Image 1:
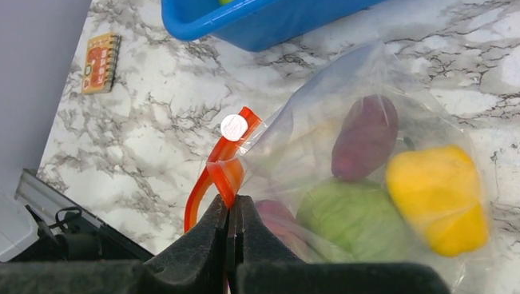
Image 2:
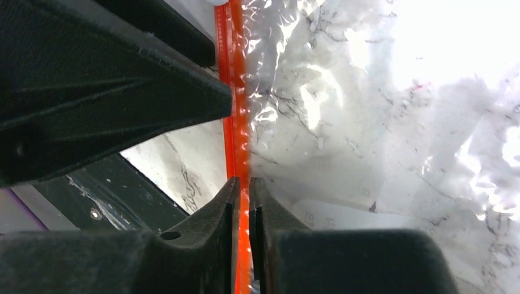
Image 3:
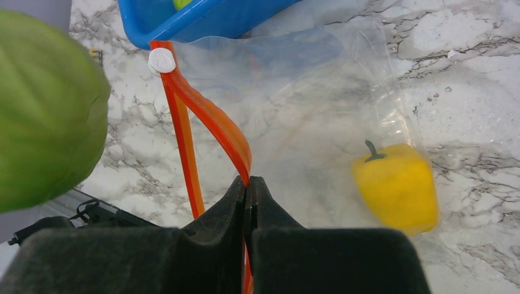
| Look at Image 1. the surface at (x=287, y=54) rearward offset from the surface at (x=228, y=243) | 13.1 in |
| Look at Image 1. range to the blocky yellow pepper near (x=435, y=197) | 10.6 in |
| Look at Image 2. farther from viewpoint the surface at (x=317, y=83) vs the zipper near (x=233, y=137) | the zipper near (x=233, y=137) |
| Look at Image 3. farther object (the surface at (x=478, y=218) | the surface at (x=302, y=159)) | the surface at (x=302, y=159) |
